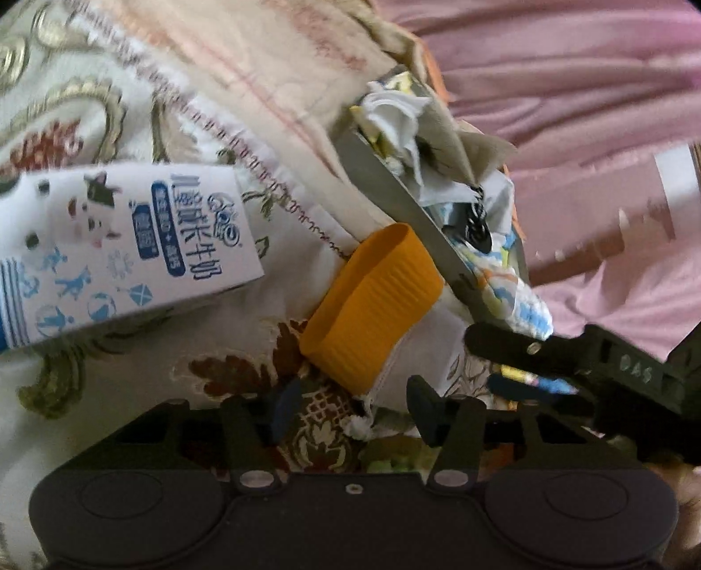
Input: What's the difference between how far the point at 235,131 is and how far the point at 204,205 is from the camera? Give it in cm. Return JSON.
Output: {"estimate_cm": 4.7}
Input: Camera distance of the point at 105,269? Give it in cm. Return JSON.
Output: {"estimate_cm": 8.2}
Input: How far does the camera sit from the point at 351,151? Give it in cm. Return JSON.
Output: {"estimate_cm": 23.0}
Input: What's the range from the camera to the point at 395,76? Give it in cm. Return JSON.
Output: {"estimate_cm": 36.1}
Input: I want to know how far the point at 259,32 is from the camera. Give it in cm. Return JSON.
Output: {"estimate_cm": 21.1}
Input: Tell me the distance from the viewpoint to the point at 207,52. Give it in cm. Return JSON.
Output: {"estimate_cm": 15.3}
